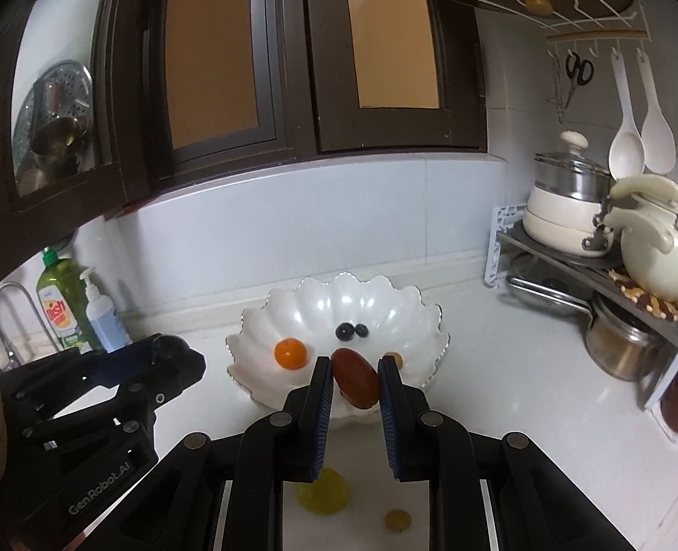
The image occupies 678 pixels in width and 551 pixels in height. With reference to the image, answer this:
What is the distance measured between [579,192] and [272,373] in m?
0.503

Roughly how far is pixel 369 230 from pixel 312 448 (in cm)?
43.7

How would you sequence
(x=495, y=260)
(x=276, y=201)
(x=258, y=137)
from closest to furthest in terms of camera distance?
(x=276, y=201), (x=495, y=260), (x=258, y=137)

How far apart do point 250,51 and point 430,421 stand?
0.641 metres

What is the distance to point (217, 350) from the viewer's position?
434 millimetres

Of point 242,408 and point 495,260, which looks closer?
point 242,408

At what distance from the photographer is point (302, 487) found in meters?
0.195

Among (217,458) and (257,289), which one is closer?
(217,458)

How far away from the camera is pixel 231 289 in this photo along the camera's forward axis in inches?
19.09

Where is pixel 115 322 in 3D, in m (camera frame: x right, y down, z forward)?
(-0.392, 0.077, 0.382)

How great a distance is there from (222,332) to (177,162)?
35.6cm

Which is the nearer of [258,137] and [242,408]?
[242,408]

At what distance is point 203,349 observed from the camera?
43.6cm

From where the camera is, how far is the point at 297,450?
6.5 cm

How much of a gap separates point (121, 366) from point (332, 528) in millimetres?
220

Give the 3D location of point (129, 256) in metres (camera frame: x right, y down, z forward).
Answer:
(-0.381, -0.038, 0.417)

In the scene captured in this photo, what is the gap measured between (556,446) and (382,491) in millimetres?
200

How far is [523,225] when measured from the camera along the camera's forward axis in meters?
0.423

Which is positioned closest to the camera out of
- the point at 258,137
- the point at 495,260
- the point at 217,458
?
the point at 217,458

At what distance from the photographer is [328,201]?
447mm

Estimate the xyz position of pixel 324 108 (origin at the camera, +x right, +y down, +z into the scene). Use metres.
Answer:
(-0.028, -0.287, 0.434)

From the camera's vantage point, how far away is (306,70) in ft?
1.311

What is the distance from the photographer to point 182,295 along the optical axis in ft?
1.547
